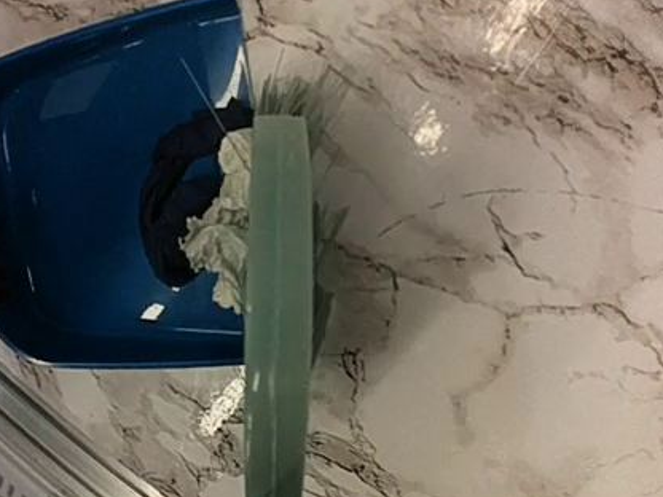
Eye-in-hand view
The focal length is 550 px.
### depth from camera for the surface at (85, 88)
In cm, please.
17.9

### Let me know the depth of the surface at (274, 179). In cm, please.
8.8

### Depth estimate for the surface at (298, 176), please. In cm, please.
8.8

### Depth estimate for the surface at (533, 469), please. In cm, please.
19.1

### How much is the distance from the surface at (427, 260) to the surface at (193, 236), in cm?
7.7

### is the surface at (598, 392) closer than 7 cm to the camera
no

